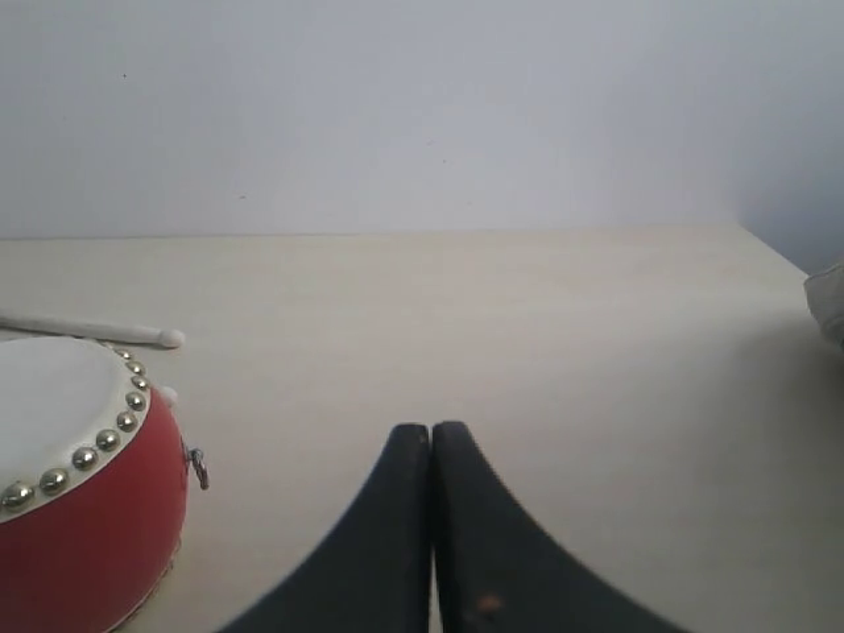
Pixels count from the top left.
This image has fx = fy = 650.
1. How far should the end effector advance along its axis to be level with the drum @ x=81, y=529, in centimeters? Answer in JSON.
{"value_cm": 11.2}
